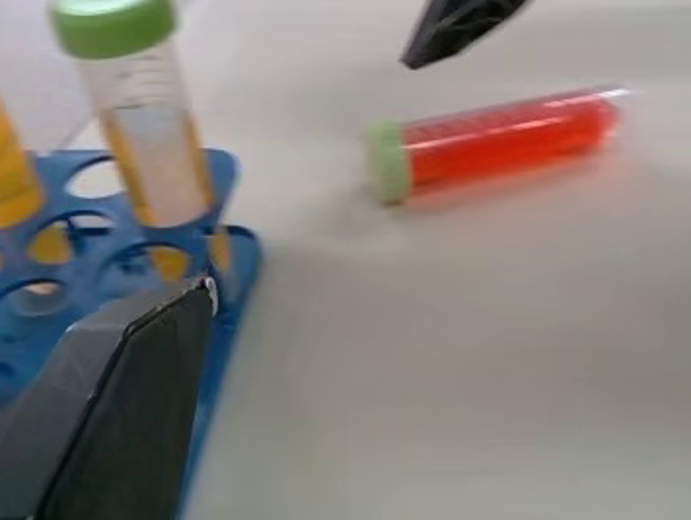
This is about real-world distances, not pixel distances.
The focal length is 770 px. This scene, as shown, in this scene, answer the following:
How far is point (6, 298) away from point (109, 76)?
0.08 m

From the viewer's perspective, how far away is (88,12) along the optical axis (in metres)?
0.22

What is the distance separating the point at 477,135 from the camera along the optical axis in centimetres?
32.0

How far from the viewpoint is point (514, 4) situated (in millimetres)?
255

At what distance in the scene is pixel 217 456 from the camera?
0.25 m

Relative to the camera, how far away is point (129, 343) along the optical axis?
0.252 ft

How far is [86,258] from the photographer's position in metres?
0.26

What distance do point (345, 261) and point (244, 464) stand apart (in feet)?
0.31

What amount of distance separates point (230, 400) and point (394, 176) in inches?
4.44

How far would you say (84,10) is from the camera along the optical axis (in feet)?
0.72

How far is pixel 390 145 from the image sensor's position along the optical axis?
12.22 inches

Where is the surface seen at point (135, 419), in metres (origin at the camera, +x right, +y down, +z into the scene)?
(-0.020, 0.015, 0.075)

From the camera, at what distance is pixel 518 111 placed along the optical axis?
1.072 ft

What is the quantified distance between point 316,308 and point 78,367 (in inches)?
8.50

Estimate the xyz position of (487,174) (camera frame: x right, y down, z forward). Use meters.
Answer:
(0.061, -0.037, 0.330)

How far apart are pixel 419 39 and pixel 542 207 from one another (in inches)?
3.56

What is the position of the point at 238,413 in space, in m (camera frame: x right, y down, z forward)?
(-0.035, 0.051, 0.257)

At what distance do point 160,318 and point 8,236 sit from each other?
0.690 feet
